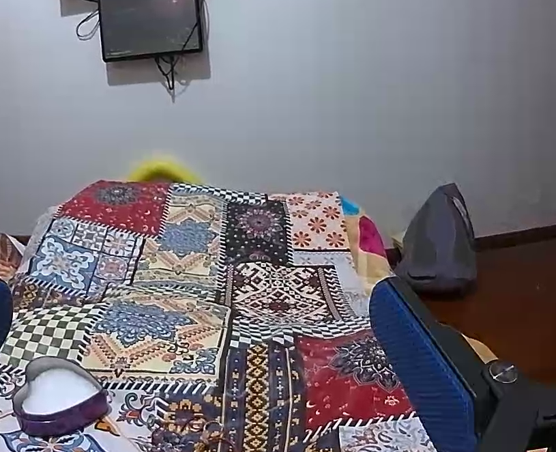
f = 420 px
From the camera's point of view, which is nearer: the patterned bedspread @ 269,394 or the point at 149,264?
[A] the patterned bedspread @ 269,394
[B] the point at 149,264

A

how far the patterned bedspread @ 269,394 from the point at 136,274
[A] 22.0 centimetres
[B] 96.5 centimetres
[C] 46.0 centimetres

C

How far off is the point at 312,276 from the point at 149,264?
[A] 17.7 centimetres
[B] 33.0 centimetres

B

